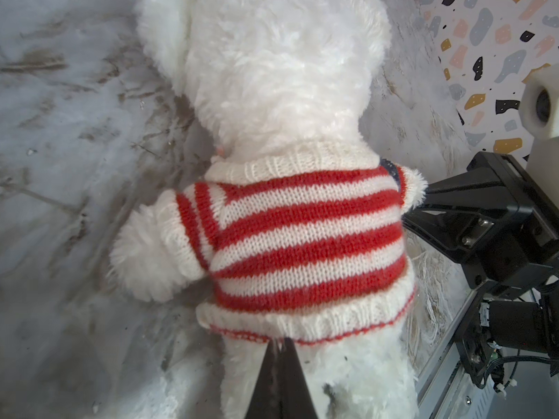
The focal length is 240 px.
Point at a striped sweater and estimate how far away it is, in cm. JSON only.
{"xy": [289, 227], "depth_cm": 9.3}
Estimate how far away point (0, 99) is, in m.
0.119
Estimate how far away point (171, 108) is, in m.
0.166
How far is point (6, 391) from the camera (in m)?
0.102
